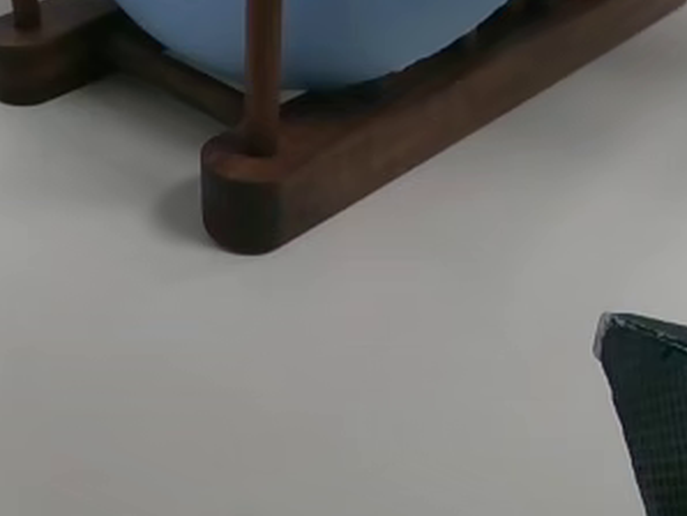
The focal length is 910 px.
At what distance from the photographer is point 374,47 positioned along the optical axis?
0.220m

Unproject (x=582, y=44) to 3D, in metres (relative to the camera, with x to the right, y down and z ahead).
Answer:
(0.073, -0.067, 0.301)

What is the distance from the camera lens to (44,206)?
22.6 centimetres

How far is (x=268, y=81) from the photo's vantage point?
0.205 m

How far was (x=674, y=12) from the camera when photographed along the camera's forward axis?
1.122ft

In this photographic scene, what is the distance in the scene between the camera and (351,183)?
23.5 cm

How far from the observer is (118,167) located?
0.797ft

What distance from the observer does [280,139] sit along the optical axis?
225 mm

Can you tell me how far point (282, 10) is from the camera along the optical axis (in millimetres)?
197

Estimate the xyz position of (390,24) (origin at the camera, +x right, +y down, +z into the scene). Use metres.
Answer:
(0.010, -0.053, 0.213)

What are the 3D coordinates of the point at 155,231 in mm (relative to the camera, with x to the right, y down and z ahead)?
(-47, -7, 223)

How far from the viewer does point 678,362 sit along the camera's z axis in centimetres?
9.3
